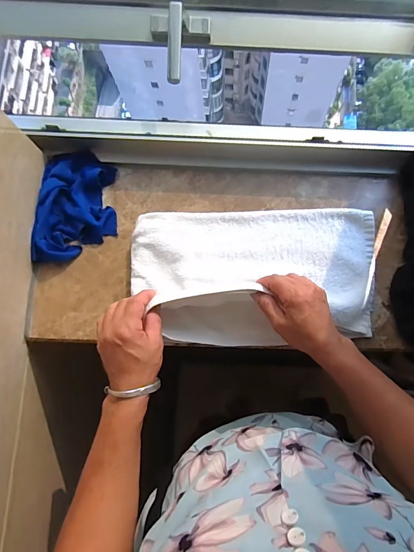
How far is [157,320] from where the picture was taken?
47.5 centimetres

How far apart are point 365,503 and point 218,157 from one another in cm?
53.3

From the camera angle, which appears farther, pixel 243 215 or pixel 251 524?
pixel 243 215

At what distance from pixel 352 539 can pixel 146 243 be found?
1.487 feet

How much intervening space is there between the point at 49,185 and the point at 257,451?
1.741ft

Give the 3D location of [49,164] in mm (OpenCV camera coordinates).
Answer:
(-269, -196, 629)

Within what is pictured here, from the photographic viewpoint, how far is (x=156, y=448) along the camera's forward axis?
4.958ft

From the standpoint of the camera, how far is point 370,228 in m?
0.533

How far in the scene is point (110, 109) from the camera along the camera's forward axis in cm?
61.9

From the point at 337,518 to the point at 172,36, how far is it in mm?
644

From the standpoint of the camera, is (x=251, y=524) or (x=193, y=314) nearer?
(x=251, y=524)

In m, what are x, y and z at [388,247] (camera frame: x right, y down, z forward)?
(0.311, -0.049, 0.545)

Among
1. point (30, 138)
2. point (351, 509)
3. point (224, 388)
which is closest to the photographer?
point (351, 509)

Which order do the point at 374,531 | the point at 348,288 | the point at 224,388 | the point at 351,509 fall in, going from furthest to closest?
the point at 224,388
the point at 348,288
the point at 351,509
the point at 374,531

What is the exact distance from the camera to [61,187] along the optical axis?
0.608m

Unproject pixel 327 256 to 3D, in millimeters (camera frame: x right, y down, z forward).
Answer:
(199, -32, 532)

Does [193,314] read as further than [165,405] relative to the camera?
No

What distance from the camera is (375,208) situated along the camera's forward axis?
22.04 inches

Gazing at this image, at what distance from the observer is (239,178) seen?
0.592 meters

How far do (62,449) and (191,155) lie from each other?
65.6 centimetres

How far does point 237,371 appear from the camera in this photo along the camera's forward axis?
149.1 centimetres

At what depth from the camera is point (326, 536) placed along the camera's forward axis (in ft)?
0.751

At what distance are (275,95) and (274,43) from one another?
0.081 meters
